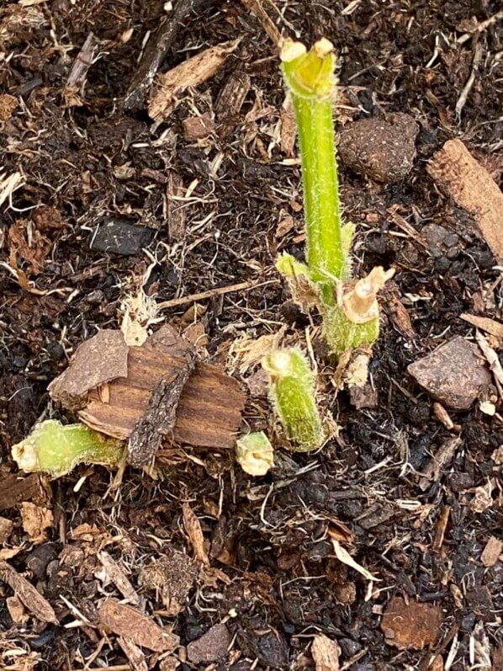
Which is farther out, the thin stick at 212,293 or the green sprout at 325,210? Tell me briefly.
The thin stick is more distant.

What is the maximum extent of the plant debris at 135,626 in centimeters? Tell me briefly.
Best guess, 2 cm.

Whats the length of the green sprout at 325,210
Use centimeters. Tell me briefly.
I'd guess 6 cm.

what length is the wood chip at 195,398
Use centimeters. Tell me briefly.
Probably 3 cm.

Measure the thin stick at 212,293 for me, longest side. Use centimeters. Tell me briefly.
Around 3 cm, longest side.

